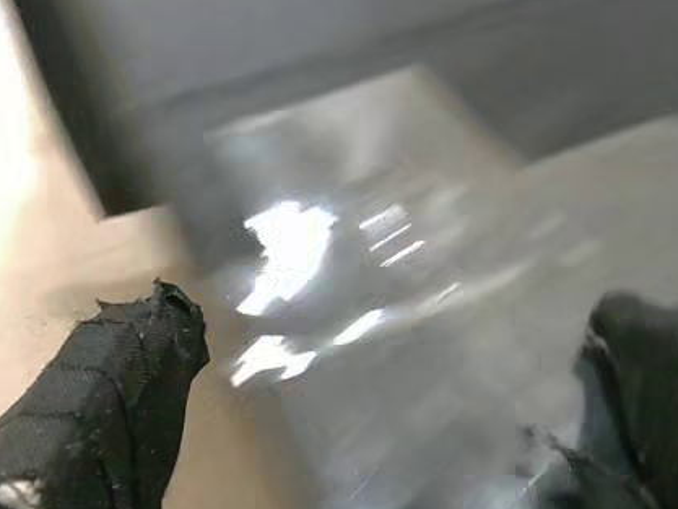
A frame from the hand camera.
[INFO] measured depth of the point at (116,366): 7.9 cm
[INFO] the point at (482,287) z distance from camera: 11.9 cm
[INFO] viewer distance to the point at (332,208): 13.9 cm
[INFO] the point at (613,130) z-depth: 15.0 cm
[INFO] deeper of the point at (464,469) and the point at (586,140): the point at (586,140)
[INFO] camera depth of the point at (88,420): 7.0 cm
[INFO] range the point at (332,208) to the point at (88,420): 7.8 cm
